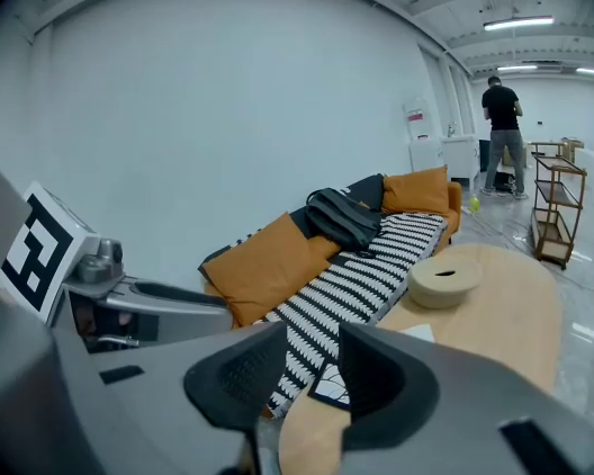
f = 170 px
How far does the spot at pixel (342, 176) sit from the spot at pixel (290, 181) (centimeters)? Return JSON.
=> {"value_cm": 44.6}
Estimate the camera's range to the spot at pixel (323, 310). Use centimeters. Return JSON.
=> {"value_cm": 64.3}
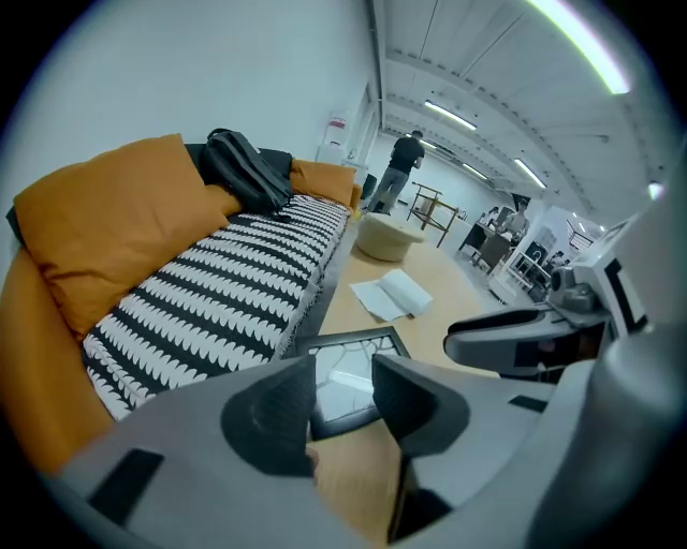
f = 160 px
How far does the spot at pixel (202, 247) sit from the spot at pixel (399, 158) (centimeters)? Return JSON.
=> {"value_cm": 288.8}
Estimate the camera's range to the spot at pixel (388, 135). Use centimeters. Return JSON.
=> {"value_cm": 446.0}
